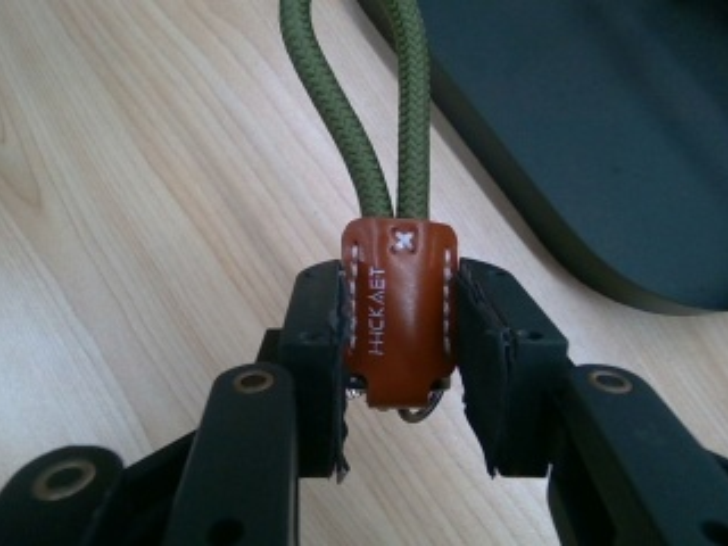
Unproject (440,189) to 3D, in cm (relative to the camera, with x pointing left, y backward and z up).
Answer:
(-3.6, -23.4, 3.9)

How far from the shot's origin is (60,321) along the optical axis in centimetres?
22.2

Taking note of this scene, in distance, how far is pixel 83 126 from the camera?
0.240 meters

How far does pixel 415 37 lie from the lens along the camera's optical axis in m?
0.099

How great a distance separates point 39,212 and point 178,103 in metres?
0.084

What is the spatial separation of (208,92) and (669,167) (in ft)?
0.742

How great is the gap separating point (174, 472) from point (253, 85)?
0.713 ft

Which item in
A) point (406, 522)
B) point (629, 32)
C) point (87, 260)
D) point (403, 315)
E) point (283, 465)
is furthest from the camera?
point (629, 32)

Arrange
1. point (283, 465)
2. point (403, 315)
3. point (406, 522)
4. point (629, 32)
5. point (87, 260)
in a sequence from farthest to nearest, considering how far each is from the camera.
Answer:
point (629, 32) > point (87, 260) > point (406, 522) > point (403, 315) > point (283, 465)

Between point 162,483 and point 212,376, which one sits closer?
point 162,483

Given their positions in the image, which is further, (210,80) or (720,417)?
(210,80)

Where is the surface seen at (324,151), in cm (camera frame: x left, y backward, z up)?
(1.9, -23.7, 5.8)

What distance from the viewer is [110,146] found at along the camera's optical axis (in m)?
0.238

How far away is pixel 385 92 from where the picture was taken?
0.243m

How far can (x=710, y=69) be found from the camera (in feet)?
0.802

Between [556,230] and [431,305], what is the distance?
13.8 centimetres

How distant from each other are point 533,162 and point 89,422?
0.234 m

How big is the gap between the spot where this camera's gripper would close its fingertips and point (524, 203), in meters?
0.133

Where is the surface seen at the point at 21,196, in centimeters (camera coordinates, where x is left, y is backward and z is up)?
(16.4, -23.3, 3.6)

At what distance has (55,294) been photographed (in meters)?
0.225

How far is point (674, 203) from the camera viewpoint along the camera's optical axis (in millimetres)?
232

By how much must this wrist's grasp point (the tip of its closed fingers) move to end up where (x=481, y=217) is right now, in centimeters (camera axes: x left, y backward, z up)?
(-4.7, -11.9, 3.2)

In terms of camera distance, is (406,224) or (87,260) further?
(87,260)

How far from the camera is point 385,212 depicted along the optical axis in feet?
0.316

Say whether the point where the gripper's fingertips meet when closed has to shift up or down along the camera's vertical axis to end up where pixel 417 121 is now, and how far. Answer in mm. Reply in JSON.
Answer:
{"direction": "up", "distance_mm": 36}

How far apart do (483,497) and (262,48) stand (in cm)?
23.4

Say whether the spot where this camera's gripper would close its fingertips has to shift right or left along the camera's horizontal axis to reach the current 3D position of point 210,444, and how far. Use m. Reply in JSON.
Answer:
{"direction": "left", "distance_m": 0.026}
